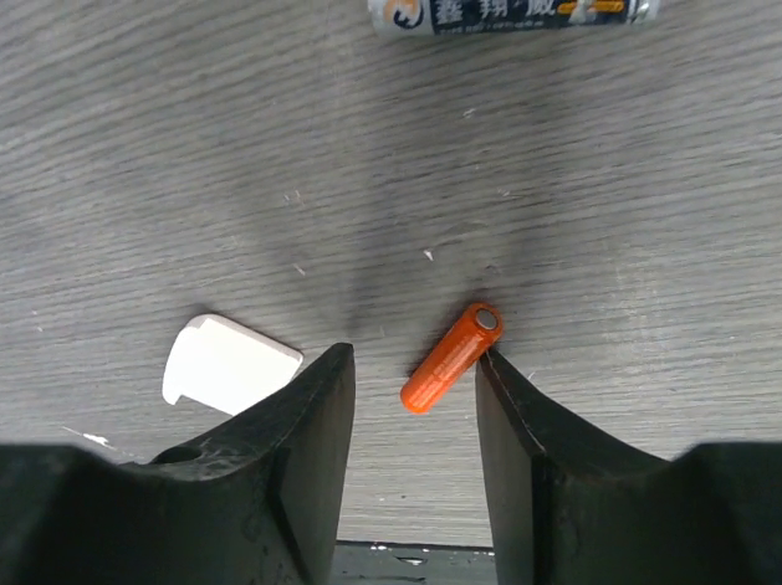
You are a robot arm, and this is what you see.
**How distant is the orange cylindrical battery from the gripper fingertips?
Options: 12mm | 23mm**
23mm

